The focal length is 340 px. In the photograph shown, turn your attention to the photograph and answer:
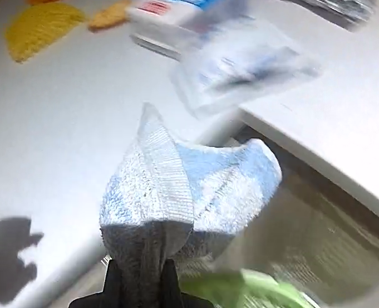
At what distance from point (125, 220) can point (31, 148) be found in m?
0.183

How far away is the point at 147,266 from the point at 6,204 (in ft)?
0.580

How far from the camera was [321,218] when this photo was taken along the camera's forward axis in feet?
0.942

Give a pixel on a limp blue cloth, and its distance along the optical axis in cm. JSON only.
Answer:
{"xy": [168, 185], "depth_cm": 13.1}

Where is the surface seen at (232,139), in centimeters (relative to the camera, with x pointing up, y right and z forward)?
(1.1, 3.4, 26.8)

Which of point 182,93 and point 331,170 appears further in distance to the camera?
point 182,93

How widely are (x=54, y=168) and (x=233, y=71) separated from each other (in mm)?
154

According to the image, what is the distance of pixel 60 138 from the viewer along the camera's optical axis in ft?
0.869

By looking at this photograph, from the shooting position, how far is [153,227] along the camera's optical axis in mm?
117

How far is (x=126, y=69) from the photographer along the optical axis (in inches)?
11.89

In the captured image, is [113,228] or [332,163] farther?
[332,163]

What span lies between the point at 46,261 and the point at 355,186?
208mm

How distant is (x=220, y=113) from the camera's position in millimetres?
253

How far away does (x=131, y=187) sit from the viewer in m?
0.127

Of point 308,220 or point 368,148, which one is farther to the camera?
point 308,220

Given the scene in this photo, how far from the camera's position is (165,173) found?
135 mm

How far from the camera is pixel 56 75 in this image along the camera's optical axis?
0.319 metres

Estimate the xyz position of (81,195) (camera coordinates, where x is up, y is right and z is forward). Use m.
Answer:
(-0.028, -0.074, 0.228)
